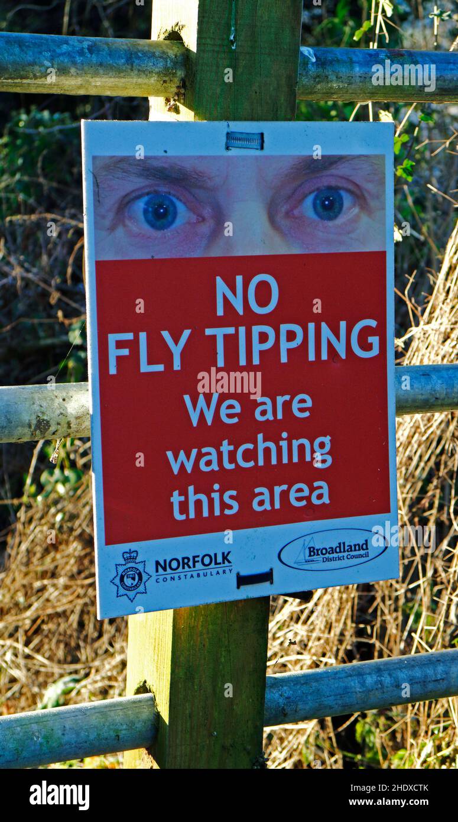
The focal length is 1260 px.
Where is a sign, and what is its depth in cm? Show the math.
Position in the image: (239, 359)
Endpoints: (234, 598), (243, 125)
Apparent span = √((243 − 234)² + (598 − 125)²) = 473 px
Actual span ≈ 42.0 cm
Depth = focal length × actual span / apparent span = 1260 × 42.0 / 473 = 111.9 cm
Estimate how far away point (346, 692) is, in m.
1.244
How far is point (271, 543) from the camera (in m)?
1.150
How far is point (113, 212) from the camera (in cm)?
106.3
